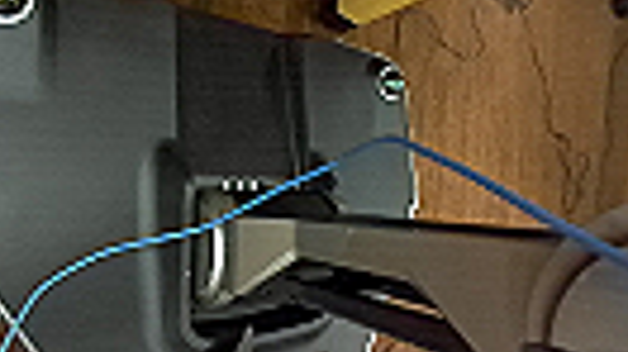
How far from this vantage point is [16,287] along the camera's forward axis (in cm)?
38.8

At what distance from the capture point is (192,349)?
0.47 meters

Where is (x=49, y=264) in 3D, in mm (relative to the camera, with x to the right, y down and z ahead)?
(-247, 82, 405)

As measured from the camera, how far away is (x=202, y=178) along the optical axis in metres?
0.53

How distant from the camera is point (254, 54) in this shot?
62.9 cm

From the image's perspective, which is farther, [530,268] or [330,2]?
[330,2]

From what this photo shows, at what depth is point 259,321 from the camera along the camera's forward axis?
551 mm

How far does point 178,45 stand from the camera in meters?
0.55

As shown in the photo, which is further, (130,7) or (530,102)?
(530,102)

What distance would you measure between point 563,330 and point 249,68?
529mm

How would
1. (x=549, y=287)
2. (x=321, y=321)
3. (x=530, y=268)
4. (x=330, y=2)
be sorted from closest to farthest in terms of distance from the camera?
(x=549, y=287) < (x=530, y=268) < (x=321, y=321) < (x=330, y=2)

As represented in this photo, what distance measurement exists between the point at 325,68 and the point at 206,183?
0.852 ft

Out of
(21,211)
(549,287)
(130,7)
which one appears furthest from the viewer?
(130,7)

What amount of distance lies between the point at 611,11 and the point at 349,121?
2.17 meters

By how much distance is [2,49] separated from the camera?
405 millimetres

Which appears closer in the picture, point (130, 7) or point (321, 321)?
point (130, 7)

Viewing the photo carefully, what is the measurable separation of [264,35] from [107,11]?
0.773 ft

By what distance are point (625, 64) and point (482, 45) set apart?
4.445ft

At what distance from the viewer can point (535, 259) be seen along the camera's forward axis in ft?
0.70

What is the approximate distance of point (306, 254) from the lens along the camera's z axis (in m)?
0.36

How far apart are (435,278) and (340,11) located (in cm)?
80.6

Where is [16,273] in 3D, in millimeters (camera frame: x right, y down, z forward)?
(-267, 88, 390)

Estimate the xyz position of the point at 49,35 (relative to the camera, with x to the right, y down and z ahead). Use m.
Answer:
(-0.266, -0.142, 0.432)
